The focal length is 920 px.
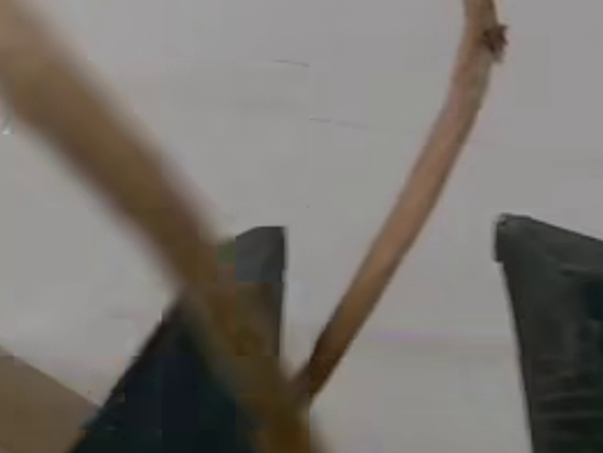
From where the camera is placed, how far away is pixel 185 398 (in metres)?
0.071

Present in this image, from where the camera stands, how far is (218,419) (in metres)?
0.069

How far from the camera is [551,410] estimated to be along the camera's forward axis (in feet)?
0.261

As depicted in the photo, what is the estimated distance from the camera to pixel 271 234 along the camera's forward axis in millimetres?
93
